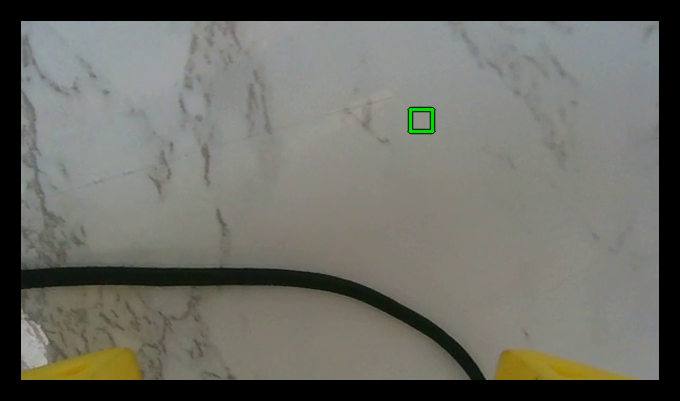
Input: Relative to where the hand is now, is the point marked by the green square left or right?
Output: Right.
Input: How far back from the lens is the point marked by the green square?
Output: I'd estimate 113 mm.
